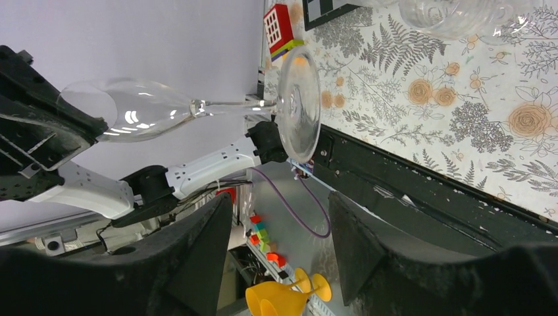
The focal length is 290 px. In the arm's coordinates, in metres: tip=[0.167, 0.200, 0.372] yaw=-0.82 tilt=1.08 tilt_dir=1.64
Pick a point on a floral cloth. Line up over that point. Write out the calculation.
Floral cloth: at (450, 102)
Going straight down, the gripper lands at: (528, 126)
Error right in the picture ≈ -0.096 m
Error up in the picture ≈ 0.023 m
Picture right, in the arm's axes = (cos(yaw), sin(yaw)) = (cos(-0.82), sin(-0.82)) = (0.682, -0.731)
Picture up, in the arm's axes = (-sin(yaw), cos(yaw)) = (0.731, 0.682)
Move = error right × picture right + error up × picture up = -0.096 × (0.682, -0.731) + 0.023 × (0.731, 0.682) = (-0.049, 0.086) m
Goal = tip + move = (0.167, 0.200) + (-0.049, 0.086) = (0.118, 0.286) m
Distance to move = √((-0.049)² + 0.086²) = 0.099 m
Lined up already (within 0.02 m)? 0.099 ≥ 0.02, so no
